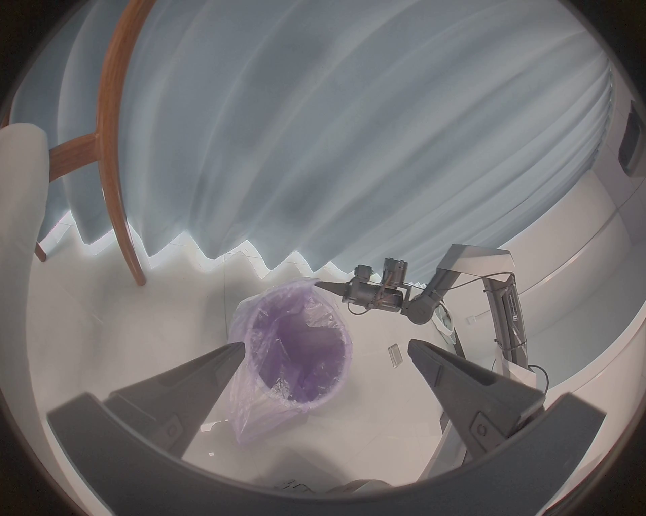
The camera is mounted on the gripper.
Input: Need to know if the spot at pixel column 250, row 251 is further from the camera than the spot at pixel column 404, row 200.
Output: Yep.
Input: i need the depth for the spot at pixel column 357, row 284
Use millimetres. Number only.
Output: 347
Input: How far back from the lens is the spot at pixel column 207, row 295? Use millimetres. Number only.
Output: 433
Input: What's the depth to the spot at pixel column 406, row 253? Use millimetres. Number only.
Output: 842
